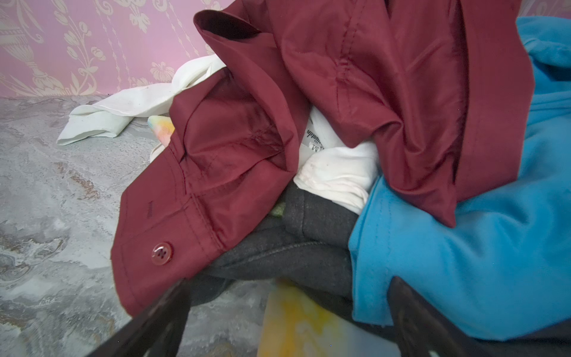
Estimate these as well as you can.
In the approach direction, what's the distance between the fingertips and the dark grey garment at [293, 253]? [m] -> 0.024 meters
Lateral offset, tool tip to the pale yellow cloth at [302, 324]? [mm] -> 11 millimeters right
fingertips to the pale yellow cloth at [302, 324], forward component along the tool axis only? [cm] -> 0.9 centimeters
